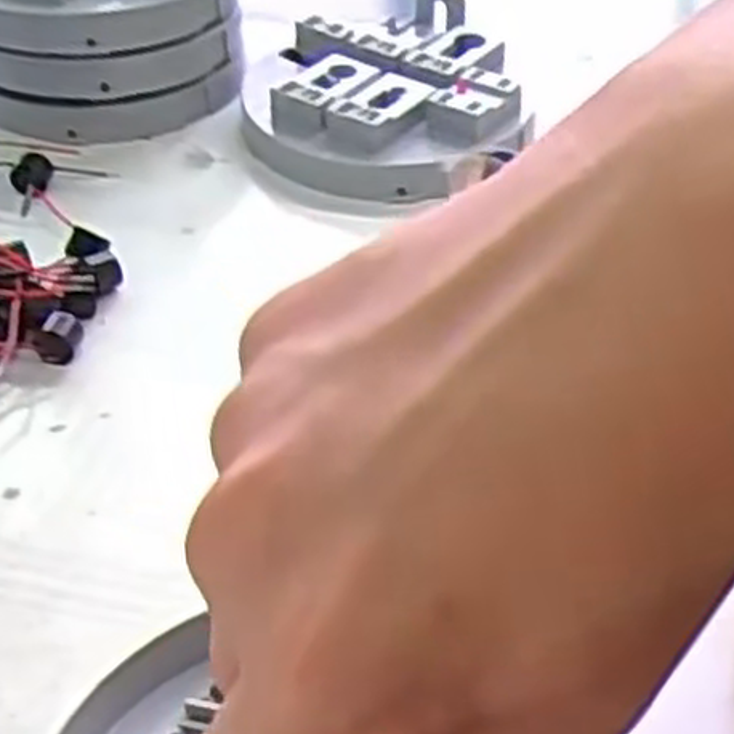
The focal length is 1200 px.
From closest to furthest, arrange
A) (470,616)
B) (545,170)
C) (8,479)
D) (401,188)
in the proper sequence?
(470,616)
(545,170)
(8,479)
(401,188)

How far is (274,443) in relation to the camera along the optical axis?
17.3 centimetres

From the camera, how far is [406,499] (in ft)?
0.515

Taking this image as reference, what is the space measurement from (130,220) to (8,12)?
0.265ft

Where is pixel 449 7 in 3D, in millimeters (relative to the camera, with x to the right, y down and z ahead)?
(32, -135, 467)

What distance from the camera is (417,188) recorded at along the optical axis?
40.8cm

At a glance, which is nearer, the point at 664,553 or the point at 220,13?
the point at 664,553

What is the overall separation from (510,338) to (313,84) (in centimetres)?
28.9

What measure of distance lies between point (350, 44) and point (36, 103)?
11.2 cm

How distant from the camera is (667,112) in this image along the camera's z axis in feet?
0.559

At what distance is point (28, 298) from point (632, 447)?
0.233m

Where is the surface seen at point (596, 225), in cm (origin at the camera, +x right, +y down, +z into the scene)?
(3.1, -1.9, 16.5)

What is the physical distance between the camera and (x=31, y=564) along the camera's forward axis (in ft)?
0.955

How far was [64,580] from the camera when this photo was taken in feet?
0.938

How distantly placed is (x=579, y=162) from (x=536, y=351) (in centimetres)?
3.3

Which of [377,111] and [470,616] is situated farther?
[377,111]

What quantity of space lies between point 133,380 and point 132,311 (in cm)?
3.0

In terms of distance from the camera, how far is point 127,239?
0.392m

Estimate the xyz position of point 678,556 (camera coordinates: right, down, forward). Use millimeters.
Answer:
(43, 26, 161)

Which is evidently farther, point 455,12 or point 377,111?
point 455,12

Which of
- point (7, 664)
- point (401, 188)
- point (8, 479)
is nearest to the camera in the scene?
point (7, 664)

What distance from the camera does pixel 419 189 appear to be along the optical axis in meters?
0.408

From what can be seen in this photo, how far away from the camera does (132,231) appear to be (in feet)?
1.301
